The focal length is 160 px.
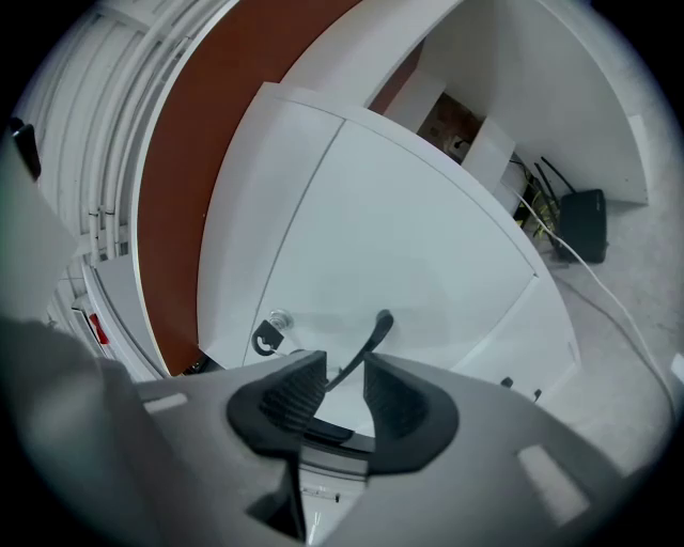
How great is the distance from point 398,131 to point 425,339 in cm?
15.4

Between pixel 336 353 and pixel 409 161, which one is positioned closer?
pixel 409 161

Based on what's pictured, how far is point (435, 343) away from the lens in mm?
122

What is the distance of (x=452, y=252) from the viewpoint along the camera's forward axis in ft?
0.319

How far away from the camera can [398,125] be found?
78mm

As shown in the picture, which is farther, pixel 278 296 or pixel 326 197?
pixel 278 296

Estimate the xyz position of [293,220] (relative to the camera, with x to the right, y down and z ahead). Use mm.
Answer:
(-34, -36, 107)

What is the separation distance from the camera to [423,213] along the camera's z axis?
9.3 cm

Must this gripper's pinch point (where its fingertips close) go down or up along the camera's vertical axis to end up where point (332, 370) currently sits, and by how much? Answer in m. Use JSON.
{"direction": "down", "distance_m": 0.045}

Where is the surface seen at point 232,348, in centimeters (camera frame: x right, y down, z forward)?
(-13.6, 9.5, 16.7)

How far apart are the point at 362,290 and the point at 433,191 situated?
0.081 meters

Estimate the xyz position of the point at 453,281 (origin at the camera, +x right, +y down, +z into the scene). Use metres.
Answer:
(0.080, 0.007, 0.103)

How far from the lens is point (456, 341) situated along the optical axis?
0.390ft

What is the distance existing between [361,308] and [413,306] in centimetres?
3.8

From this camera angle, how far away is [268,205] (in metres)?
0.106

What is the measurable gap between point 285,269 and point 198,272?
0.104 m

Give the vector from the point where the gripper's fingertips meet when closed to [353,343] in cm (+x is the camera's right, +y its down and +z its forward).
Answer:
(1.6, 0.8, 2.5)

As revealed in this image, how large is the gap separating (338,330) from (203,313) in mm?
163

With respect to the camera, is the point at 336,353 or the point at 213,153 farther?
the point at 336,353

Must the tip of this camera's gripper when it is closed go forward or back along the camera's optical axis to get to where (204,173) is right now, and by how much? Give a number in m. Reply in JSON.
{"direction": "back", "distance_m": 0.021}

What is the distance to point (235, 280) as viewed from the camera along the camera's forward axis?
0.131m

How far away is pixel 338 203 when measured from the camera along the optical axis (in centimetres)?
9.9

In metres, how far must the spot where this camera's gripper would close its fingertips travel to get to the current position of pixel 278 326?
0.057

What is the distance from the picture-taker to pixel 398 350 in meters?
0.128

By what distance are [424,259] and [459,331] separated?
0.245 feet
